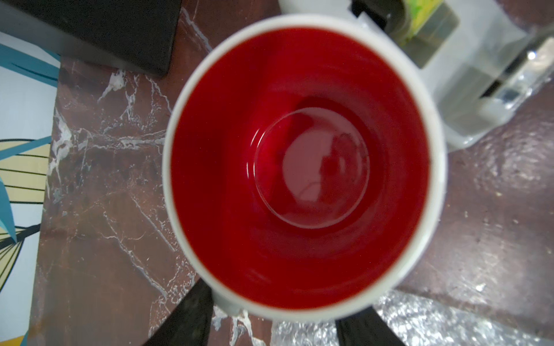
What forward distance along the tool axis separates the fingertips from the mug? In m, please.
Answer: 0.053 meters
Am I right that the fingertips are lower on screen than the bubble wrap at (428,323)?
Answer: no
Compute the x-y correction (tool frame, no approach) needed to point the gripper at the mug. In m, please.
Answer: 0.045 meters to the right, 0.045 meters up
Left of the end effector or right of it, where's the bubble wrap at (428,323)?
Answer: right
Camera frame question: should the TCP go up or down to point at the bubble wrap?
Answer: down
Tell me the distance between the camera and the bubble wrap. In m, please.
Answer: 0.115 meters
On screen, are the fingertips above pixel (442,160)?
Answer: no
